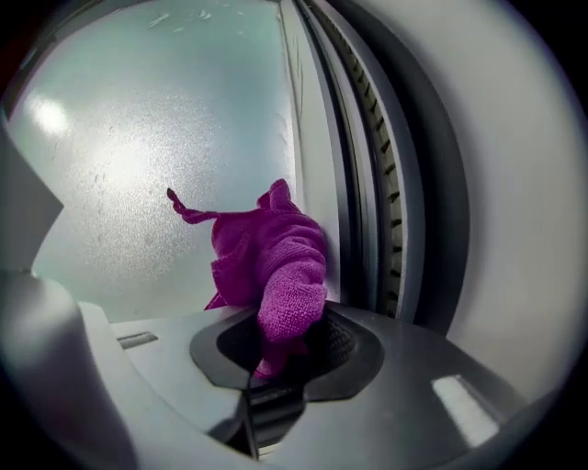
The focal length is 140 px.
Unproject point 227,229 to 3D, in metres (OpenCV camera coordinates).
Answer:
(-0.043, -0.001, 0.087)

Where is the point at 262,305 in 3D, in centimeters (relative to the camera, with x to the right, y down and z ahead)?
(-1.8, 4.6, 7.7)

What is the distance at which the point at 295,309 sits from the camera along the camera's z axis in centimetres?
6.7

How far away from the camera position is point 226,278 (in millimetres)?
77

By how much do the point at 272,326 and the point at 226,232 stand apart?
0.063 m

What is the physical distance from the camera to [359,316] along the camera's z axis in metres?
0.067

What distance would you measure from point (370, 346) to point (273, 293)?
5.6 cm

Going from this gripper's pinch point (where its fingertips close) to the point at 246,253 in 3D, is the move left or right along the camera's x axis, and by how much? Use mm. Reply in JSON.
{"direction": "left", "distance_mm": 22}

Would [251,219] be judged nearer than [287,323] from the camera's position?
No

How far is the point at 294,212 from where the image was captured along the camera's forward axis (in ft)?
0.339

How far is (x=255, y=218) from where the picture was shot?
94mm

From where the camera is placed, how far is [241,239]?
88 millimetres

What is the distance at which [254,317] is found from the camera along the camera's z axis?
7.4 centimetres

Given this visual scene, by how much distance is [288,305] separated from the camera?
0.226ft

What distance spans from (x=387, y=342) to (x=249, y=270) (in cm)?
8.4

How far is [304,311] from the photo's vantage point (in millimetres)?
67

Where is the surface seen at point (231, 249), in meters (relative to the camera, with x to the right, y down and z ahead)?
(-0.040, 0.012, 0.085)

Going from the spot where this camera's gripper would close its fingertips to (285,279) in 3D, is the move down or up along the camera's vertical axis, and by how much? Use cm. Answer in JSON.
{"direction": "up", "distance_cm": 2.4}

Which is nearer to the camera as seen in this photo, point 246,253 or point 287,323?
point 287,323

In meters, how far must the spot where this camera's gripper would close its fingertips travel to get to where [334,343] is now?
0.053

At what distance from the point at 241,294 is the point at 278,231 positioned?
0.157ft

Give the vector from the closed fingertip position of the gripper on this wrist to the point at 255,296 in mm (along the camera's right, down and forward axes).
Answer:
(-17, -9, -22)

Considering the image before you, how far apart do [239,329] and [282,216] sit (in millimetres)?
75

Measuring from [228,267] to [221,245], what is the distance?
0.016m
